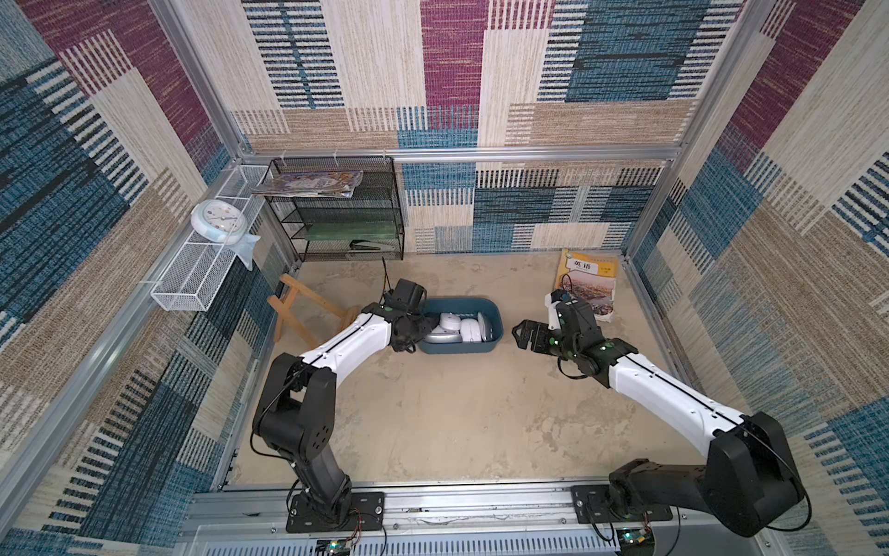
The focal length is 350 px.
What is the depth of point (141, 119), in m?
0.652
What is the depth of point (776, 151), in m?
0.702
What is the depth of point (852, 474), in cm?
58.9
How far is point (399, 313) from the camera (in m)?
0.670
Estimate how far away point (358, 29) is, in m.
0.736
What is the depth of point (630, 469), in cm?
66.2
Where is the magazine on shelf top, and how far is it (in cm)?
(309, 181), 91.8 cm
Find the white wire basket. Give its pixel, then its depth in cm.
(224, 219), 76.7 cm
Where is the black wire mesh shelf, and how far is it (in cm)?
(366, 225), 113.8 cm
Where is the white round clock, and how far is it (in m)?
(220, 220), 0.762 m
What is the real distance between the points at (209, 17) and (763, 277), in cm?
127.1
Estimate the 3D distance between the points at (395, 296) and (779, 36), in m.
0.921
